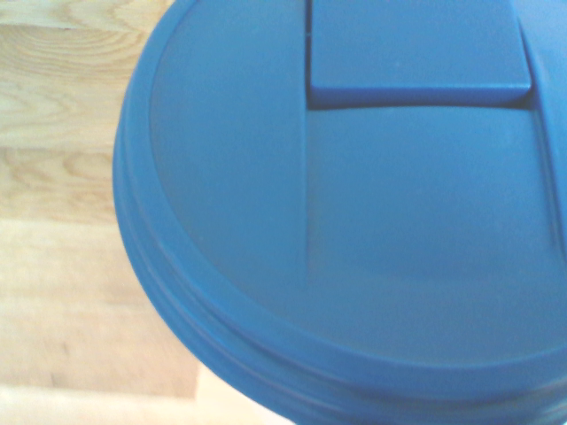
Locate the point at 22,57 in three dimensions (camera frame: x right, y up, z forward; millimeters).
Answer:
(-208, 119, 430)

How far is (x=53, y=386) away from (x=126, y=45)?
0.259m

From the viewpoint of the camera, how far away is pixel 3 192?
386 mm

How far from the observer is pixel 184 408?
0.331 meters

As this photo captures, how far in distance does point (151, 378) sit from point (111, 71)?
9.26 inches

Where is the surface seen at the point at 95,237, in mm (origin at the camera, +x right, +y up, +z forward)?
(-131, -21, 373)

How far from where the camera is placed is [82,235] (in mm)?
374

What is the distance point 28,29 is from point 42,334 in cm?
25.0

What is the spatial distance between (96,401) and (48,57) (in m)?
0.267

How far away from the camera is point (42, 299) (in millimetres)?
357

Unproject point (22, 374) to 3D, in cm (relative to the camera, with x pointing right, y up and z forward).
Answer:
(-16.4, -10.5, 33.9)

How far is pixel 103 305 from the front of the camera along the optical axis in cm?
35.5

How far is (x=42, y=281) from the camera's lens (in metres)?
0.362

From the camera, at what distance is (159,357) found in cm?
34.2

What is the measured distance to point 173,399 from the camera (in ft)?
1.091

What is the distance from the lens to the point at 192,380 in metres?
0.336

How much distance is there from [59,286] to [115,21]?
0.718 feet

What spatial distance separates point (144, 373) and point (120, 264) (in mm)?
74
